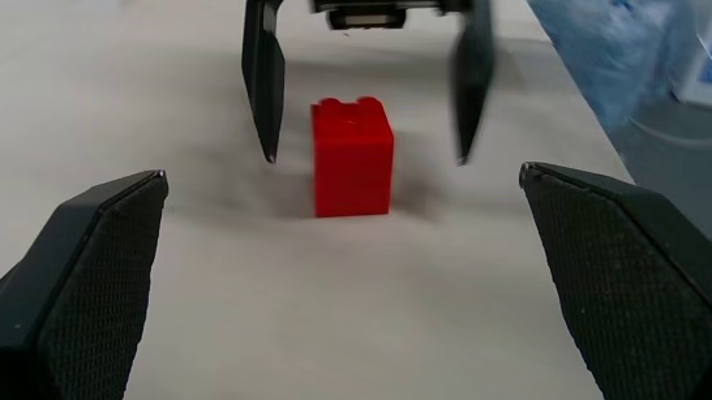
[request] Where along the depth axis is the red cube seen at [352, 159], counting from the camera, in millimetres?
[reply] Around 195 mm
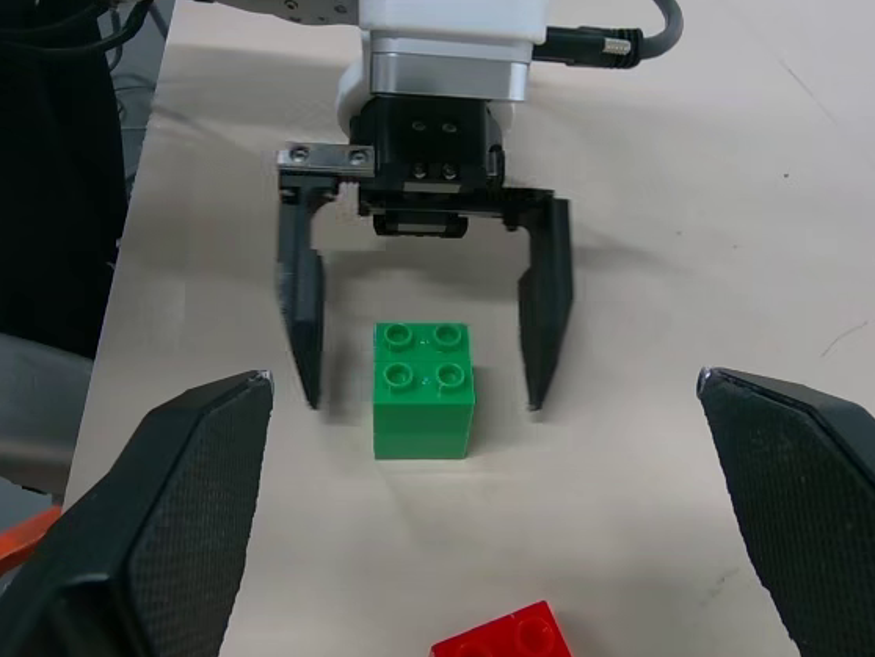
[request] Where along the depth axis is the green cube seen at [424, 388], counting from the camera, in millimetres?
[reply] Around 186 mm
